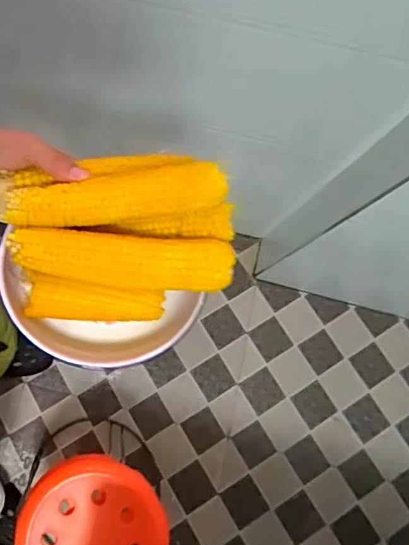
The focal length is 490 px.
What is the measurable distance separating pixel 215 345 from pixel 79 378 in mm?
413

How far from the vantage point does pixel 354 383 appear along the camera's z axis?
62.52 inches

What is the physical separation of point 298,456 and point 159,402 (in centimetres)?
41.6

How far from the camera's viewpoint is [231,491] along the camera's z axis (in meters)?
1.439

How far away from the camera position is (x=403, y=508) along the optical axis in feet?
5.022

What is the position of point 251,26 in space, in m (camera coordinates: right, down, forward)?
(0.067, -0.371, 0.721)

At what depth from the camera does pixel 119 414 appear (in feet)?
4.603

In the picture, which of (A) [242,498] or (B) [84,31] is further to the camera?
(A) [242,498]

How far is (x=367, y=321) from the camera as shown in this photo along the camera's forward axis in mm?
1633

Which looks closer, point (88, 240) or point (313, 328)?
point (88, 240)

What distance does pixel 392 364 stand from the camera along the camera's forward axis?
1632mm

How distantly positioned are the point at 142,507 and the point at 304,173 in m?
0.779

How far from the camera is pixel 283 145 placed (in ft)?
3.473

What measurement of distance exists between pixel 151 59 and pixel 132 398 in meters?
0.947

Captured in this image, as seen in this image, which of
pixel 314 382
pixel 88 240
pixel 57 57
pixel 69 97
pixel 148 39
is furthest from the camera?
pixel 314 382

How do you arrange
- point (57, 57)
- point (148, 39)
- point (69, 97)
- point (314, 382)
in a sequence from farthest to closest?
1. point (314, 382)
2. point (69, 97)
3. point (57, 57)
4. point (148, 39)

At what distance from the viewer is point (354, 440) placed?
1549 millimetres

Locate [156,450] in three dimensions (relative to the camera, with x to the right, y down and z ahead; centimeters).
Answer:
(-14.6, 48.7, 139.8)

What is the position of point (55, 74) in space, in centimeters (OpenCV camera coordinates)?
(-31.6, -42.2, 96.1)

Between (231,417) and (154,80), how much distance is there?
0.968 meters

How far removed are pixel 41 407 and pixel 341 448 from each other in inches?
34.06

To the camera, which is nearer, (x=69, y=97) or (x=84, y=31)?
(x=84, y=31)

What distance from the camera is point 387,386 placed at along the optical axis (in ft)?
5.295
